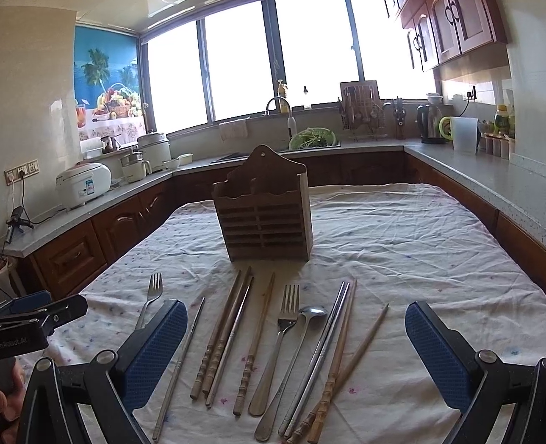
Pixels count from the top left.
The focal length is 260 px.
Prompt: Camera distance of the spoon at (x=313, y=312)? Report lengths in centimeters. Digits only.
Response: 29

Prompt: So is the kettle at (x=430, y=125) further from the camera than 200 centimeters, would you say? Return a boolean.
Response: False

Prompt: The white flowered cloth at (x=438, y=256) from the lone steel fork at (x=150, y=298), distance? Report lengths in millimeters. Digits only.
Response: 461

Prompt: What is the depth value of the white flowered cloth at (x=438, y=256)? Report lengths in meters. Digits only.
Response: 0.34

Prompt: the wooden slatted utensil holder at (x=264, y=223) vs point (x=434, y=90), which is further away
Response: point (x=434, y=90)

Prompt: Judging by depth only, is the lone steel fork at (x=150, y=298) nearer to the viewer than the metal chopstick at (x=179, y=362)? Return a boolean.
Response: False

